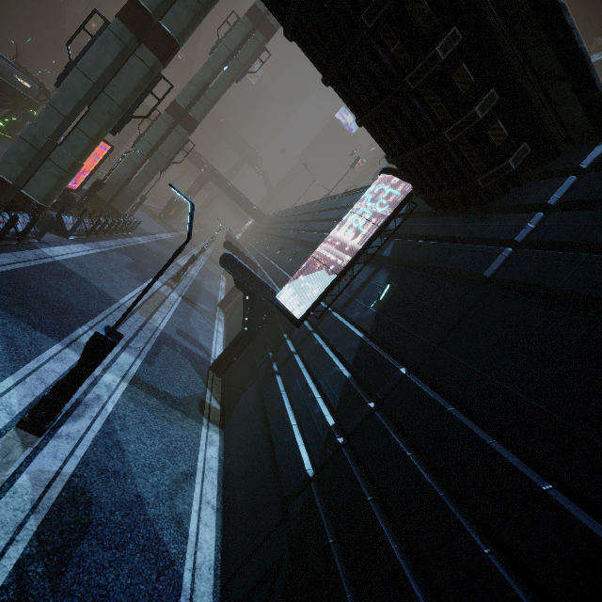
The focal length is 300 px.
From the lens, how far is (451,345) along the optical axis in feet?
18.7

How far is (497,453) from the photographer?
3830 millimetres

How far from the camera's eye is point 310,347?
9500mm

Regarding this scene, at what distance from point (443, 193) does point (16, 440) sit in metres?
10.8

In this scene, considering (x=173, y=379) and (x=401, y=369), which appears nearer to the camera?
(x=401, y=369)

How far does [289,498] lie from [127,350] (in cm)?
803

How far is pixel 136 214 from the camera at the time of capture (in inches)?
1334

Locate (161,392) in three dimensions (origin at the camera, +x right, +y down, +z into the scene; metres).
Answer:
(-4.75, 3.12, 10.24)

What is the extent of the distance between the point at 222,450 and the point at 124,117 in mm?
14215

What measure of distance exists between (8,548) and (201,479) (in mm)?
4349

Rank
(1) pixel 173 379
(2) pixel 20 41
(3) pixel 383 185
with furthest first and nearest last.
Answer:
(2) pixel 20 41, (3) pixel 383 185, (1) pixel 173 379

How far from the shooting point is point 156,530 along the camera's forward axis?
627cm

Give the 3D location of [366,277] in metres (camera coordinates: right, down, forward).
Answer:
(2.21, -0.78, 10.18)

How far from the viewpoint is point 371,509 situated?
4.61 metres

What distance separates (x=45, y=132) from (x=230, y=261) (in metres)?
9.07

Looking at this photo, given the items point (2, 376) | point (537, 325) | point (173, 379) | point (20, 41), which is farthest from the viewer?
point (20, 41)

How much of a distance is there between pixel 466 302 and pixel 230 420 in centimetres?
883

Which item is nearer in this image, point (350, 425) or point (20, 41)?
point (350, 425)

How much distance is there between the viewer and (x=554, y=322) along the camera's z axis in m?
4.56

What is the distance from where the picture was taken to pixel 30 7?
38.2 metres

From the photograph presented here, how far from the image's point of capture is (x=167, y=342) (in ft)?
44.7

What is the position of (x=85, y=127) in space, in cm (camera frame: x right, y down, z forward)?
(-905, -728, 1262)

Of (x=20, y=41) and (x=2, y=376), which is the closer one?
(x=2, y=376)
